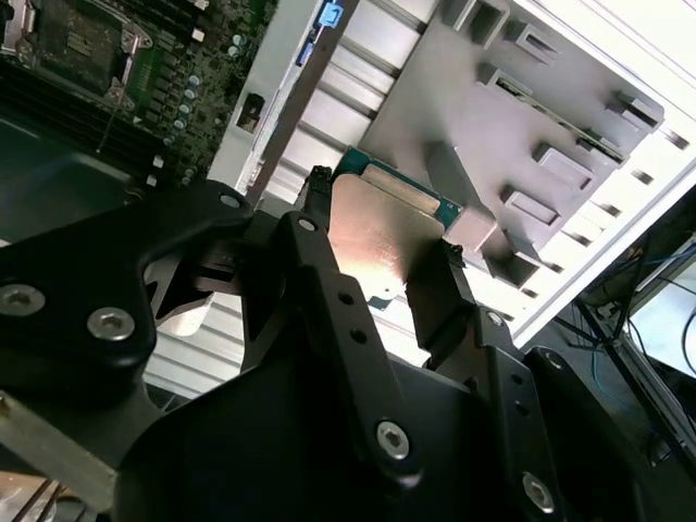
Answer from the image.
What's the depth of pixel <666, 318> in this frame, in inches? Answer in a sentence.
The camera sees pixel <666, 318> at a depth of 53.9 inches.
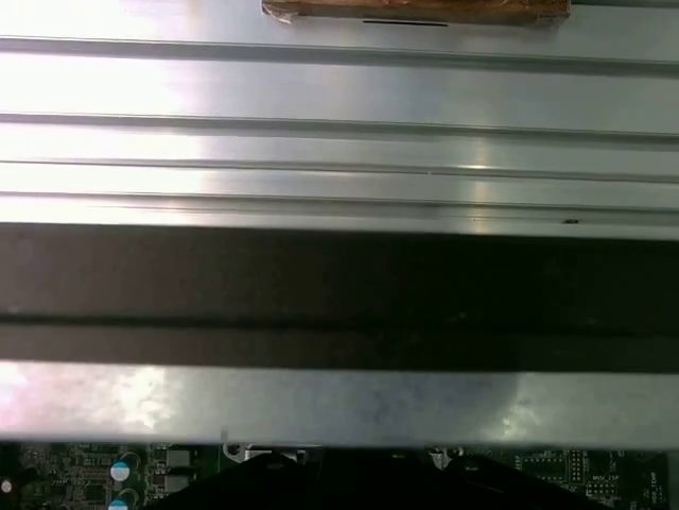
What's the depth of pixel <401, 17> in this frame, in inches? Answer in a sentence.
The camera sees pixel <401, 17> at a depth of 8.6 inches.
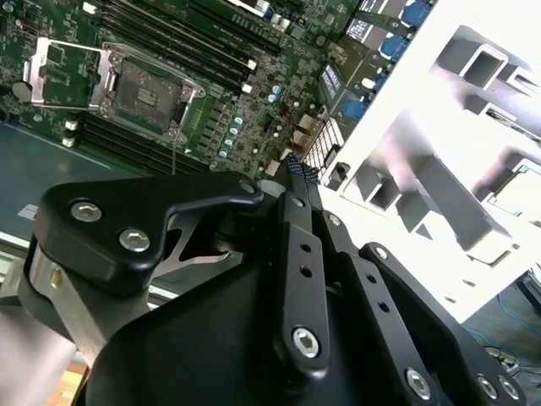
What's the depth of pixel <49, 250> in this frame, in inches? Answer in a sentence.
The camera sees pixel <49, 250> at a depth of 2.8 inches.
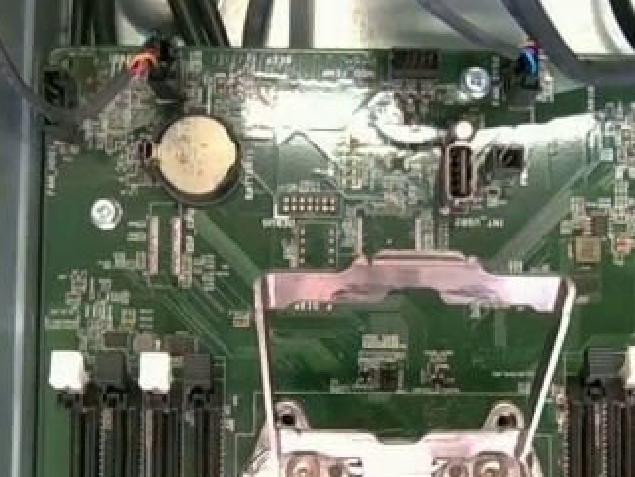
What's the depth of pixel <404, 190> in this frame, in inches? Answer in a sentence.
The camera sees pixel <404, 190> at a depth of 8.1 inches.
